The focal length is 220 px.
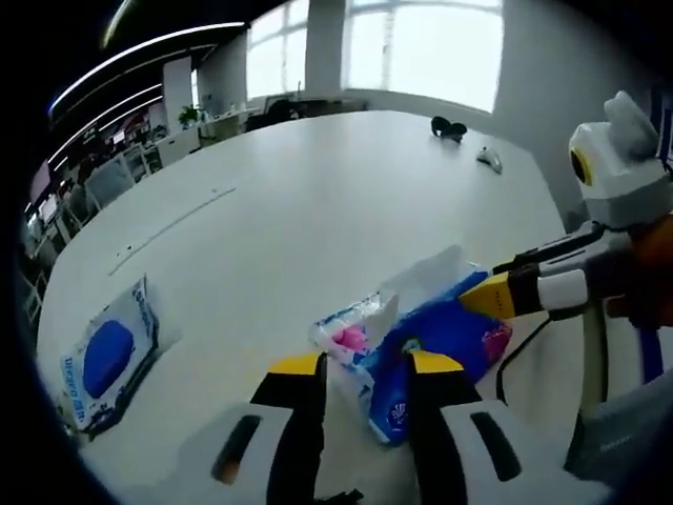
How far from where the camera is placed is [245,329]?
0.160 metres

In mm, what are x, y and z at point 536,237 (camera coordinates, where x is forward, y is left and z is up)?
(283, -298, 38)

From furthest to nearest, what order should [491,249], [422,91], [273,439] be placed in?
[422,91] → [491,249] → [273,439]

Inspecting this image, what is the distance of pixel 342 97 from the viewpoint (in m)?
2.100

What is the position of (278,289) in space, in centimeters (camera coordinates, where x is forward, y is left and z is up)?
(19.3, 7.3, -2.7)

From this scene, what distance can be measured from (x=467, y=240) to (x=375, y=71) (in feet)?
8.539

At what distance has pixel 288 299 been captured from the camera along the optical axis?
186 mm

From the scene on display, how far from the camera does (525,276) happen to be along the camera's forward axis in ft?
0.347

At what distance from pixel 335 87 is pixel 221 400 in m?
3.012

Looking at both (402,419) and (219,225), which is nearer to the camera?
(402,419)

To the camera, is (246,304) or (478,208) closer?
(246,304)

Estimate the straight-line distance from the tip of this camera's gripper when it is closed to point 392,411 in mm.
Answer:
50

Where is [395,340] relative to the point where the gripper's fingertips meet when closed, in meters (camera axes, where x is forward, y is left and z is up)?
(0.003, -0.025, 0.002)

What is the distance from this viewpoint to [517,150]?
945mm

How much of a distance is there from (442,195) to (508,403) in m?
0.320

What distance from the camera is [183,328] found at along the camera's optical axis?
151 mm

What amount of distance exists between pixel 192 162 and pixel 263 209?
0.521 meters

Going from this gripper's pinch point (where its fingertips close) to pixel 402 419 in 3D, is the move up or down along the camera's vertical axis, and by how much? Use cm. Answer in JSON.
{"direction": "down", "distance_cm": 4.7}

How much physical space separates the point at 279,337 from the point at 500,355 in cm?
17.8

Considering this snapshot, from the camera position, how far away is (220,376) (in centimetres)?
12.8

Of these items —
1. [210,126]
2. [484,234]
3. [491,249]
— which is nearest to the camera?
[491,249]

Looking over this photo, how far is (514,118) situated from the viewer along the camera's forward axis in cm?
129.4

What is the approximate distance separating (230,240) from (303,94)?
321.0 centimetres

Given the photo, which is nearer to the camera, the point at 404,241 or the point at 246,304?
the point at 246,304

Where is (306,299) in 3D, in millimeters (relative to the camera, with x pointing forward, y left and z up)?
(188, 45, -34)

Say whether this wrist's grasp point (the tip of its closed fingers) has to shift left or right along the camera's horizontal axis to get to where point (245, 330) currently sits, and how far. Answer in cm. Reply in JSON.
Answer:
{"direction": "left", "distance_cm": 9.0}

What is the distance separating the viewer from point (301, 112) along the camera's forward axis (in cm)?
218.8
